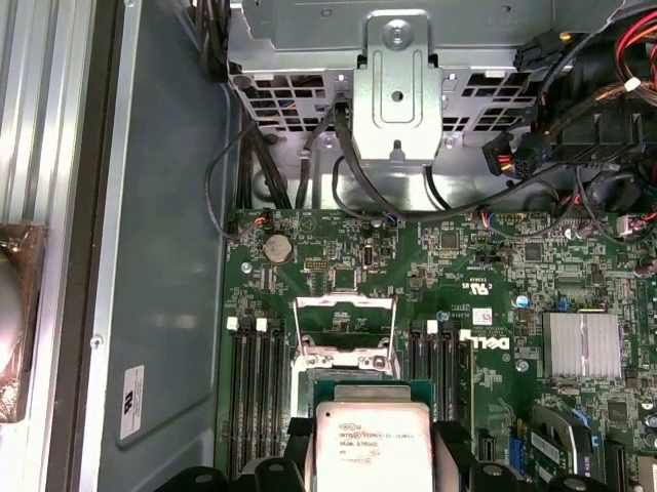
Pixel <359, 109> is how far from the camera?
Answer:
22 cm from the camera.
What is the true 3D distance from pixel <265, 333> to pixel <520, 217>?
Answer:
Straight line: 20 cm.
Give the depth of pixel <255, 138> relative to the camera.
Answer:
I'd estimate 31 cm.
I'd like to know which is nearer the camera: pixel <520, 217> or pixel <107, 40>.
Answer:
Pixel <107, 40>, it seems.
